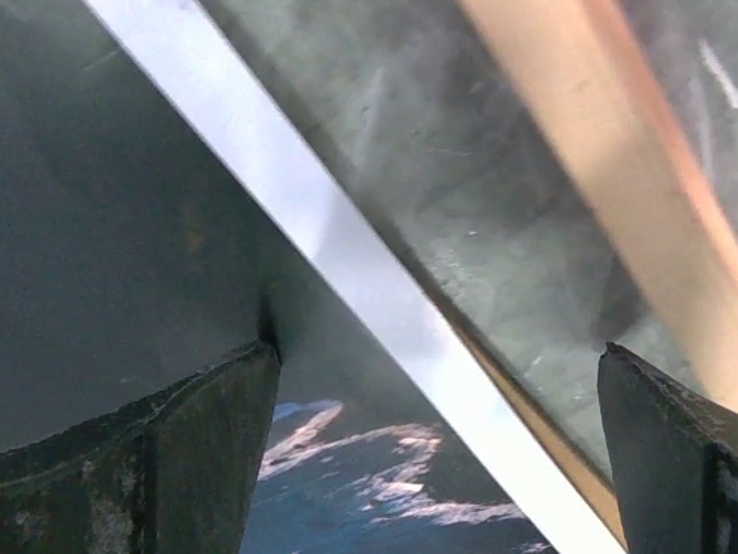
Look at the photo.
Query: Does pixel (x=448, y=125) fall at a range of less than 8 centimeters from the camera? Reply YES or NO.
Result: NO
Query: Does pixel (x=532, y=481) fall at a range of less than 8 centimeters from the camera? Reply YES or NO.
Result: NO
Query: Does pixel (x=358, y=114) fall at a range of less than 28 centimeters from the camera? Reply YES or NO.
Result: YES
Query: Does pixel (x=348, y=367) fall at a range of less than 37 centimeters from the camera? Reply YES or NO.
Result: YES
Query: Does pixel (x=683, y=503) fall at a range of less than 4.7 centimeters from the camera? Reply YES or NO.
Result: NO
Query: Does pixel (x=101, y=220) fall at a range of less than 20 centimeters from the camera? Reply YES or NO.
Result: YES
